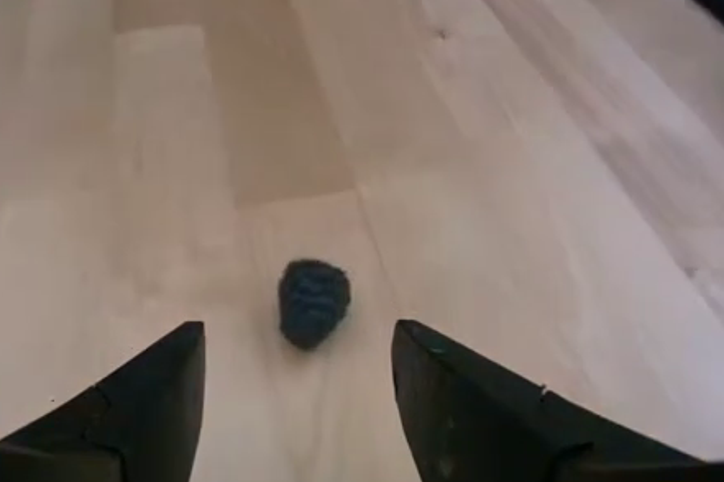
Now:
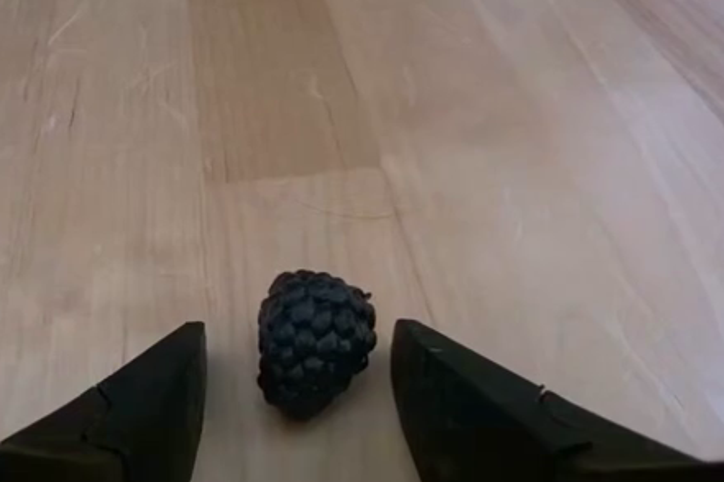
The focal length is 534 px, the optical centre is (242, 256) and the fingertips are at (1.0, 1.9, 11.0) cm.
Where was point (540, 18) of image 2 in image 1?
[471, 73]
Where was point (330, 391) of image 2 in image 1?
[324, 329]
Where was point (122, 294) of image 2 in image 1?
[186, 282]
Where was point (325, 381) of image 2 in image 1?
[320, 323]
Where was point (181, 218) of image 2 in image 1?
[220, 231]
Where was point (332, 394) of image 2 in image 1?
[325, 332]
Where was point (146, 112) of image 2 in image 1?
[192, 156]
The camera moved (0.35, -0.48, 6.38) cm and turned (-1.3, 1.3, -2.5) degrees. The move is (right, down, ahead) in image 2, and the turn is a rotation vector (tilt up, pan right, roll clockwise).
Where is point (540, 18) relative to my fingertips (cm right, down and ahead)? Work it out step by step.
Same point in image 1: (471, 73)
Lens distortion: small
Without the rotation = (471, 73) rotated by (1.3, -1.3, 2.5) degrees = (466, 71)
Shift in x = 466 - 540 = -74 px
Pixels from centre = 466 - 242 = 224 px
Depth = (focal length * move right - pixels from centre * move ahead) / shift = (534 * 0.35 - 224 * 6.38) / (-74) = (186.9 - 1429.12) / (-74) = -1242.22 / (-74) = 16.8 cm
Right of the camera: about 9.5 cm
Down from the camera: about -7.6 cm
From the fingertips = (right, down, depth) - fingertips = (9.5, -7.6, 16.8) - (1.0, 1.9, 11.0) = (8.5, -9.5, 5.8) cm
Is that point where the fingertips would close? no
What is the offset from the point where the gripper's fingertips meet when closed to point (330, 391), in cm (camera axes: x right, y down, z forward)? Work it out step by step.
Same point in image 1: (324, 329)
Lens distortion: small
Without the rotation = (324, 329) rotated by (1.3, -1.3, 2.5) degrees = (308, 320)
Shift in y = 320 - 391 = -71 px
Pixels from centre = 320 - 256 = 64 px
Depth = (focal length * move down - pixels from centre * move ahead) / shift = (534 * (-0.48) - 64 * 6.38) / (-71) = (-256.32 - 408.32) / (-71) = -664.64 / (-71) = 9.4 cm
Right of the camera = (x - centre x) * depth / focal length = (330 - 242) * 9.4 / 534 = 1.5 cm
Down from the camera = (y - centre y) * depth / focal length = (391 - 256) * 9.4 / 534 = 2.4 cm
From the fingertips = (right, down, depth) - fingertips = (1.5, 2.4, 9.4) - (1.0, 1.9, 11.0) = (0.5, 0.5, -1.6) cm
Is that point where the fingertips would close? yes
